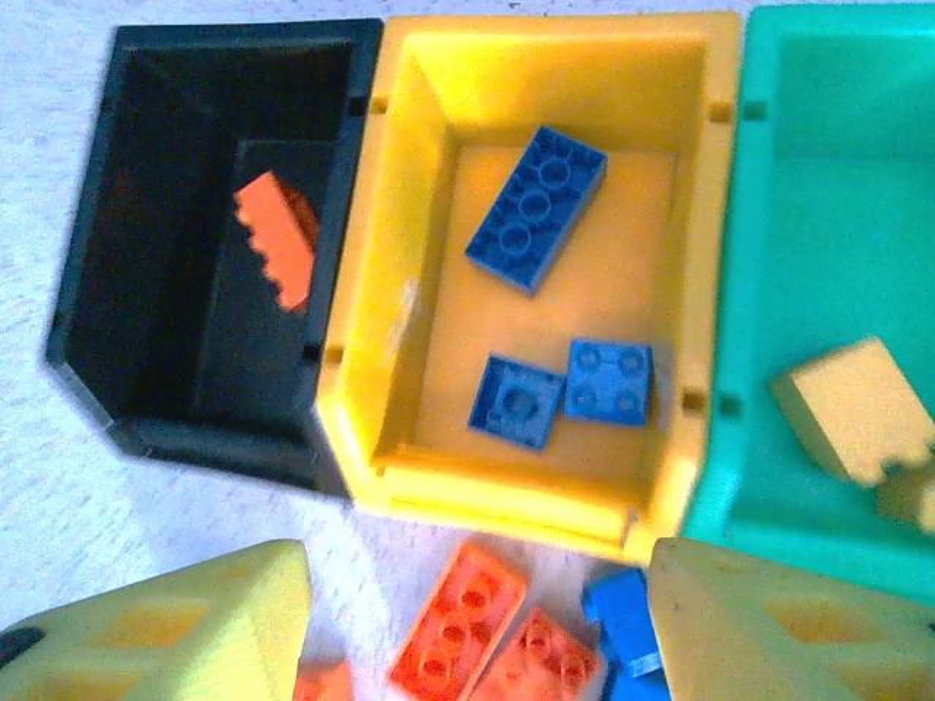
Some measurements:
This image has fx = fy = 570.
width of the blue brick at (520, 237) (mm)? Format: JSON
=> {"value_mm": 34}
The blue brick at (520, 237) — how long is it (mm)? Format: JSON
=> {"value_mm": 64}
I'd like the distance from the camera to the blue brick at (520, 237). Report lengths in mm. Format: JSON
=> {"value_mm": 242}
